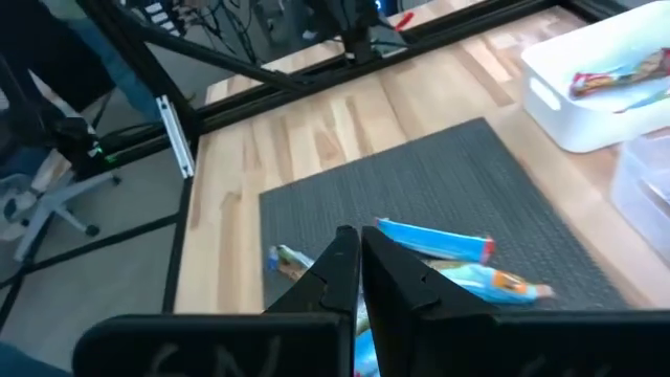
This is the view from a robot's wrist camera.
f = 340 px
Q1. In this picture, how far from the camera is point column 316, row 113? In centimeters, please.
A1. 62.4 centimeters

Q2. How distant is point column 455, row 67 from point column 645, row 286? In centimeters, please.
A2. 41.4 centimeters

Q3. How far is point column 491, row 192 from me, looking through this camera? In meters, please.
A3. 0.417 meters

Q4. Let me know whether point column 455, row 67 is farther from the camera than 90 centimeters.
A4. no

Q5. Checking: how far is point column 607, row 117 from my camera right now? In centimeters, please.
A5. 36.7 centimeters

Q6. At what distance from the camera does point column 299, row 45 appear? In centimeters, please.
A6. 248.2 centimeters

